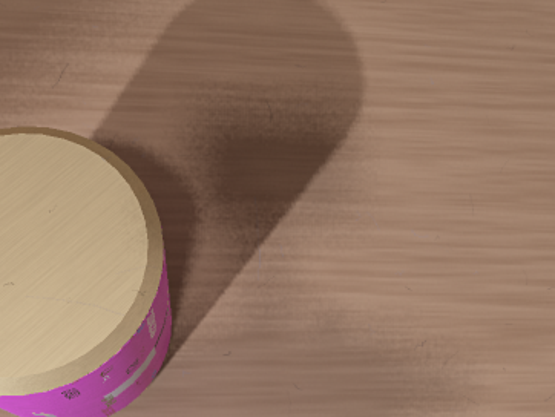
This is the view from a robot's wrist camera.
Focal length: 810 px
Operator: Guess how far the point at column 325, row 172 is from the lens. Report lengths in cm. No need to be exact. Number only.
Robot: 35
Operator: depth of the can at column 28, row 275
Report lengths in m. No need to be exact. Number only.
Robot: 0.21
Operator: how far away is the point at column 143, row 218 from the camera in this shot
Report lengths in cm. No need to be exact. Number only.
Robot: 22
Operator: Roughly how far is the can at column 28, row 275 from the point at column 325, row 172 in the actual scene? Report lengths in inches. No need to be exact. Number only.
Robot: 6
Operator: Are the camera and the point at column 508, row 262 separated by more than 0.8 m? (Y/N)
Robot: N
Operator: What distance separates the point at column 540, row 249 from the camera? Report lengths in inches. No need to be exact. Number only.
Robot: 14
